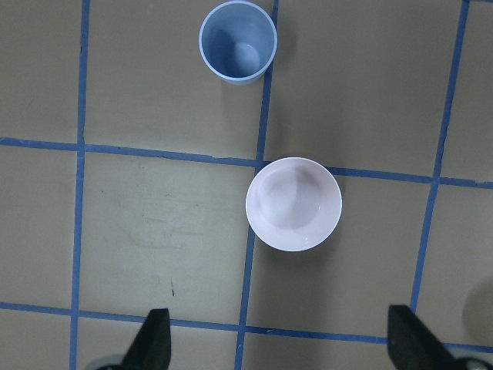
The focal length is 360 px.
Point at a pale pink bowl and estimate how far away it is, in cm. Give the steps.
Pixel: (293, 204)
Opposite edges: (246, 204), (342, 204)
Span in the image = 342 - 246 = 96 px
True span: about 12.2 cm
Depth = focal length * true span / span in the image = 360 * 12.2 / 96 = 45.8 cm
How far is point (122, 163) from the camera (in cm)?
48.4
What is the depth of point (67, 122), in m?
0.477
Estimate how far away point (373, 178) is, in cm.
48.5
